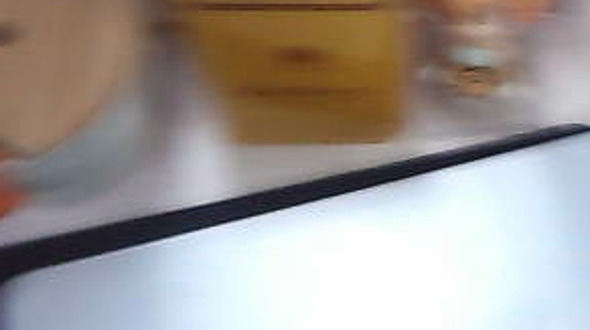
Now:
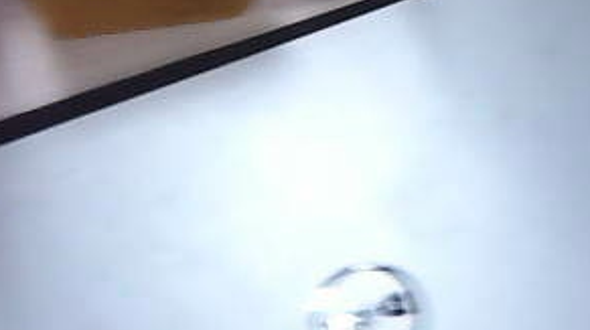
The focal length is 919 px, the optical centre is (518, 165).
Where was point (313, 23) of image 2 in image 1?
[455, 156]
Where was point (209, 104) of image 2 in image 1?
[359, 219]
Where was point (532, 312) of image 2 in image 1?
out of view
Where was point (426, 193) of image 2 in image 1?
[543, 326]
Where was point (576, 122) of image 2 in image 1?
out of view
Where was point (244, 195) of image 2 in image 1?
[380, 307]
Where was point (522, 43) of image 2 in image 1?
out of view
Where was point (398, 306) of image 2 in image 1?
out of view
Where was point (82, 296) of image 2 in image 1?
out of view
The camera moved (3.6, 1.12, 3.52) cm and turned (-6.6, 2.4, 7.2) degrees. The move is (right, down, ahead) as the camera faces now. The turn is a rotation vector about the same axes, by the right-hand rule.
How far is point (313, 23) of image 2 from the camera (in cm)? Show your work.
Match in image 1: (455, 156)
Lens distortion: small
Without the rotation = (455, 156) rotated by (6.6, -2.4, -7.2) degrees = (408, 60)
Disparity in x = 408 − 313 = 95 px
Pixels from centre = 408 − 518 = -110 px
Depth = (focal length × move right − pixels from centre × move ahead) ÷ disparity = (919 × 3.6 − (-110) × 3.52) ÷ 95 = (3308.4 − (-387.2)) ÷ 95 = 3695.6 ÷ 95 = 38.9 cm
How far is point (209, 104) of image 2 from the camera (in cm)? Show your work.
Match in image 1: (359, 219)
Lens distortion: small
Without the rotation = (359, 219) rotated by (6.6, -2.4, -7.2) degrees = (321, 135)
Disparity in x = 321 − 209 = 112 px
Pixels from centre = 321 − 518 = -197 px
Depth = (focal length × move right − pixels from centre × move ahead) ÷ disparity = (919 × 3.6 − (-197) × 3.52) ÷ 112 = (3308.4 − (-693.44)) ÷ 112 = 4001.84 ÷ 112 = 35.7 cm
